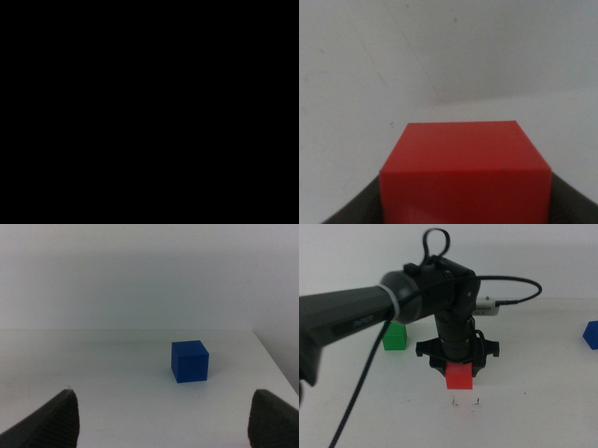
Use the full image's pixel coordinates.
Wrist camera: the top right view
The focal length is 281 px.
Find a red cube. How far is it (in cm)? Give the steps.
Position in the image: (464, 168)
Edge pixels: (380, 172), (551, 172)
Apparent span = 551 - 380 = 171 px
Physical span ~ 5.7 cm
Distance = focal length * physical span / apparent span = 281 * 5.7 / 171 = 9.4 cm
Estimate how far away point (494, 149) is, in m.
0.112
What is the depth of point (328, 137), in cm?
17.9
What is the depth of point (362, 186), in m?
0.188
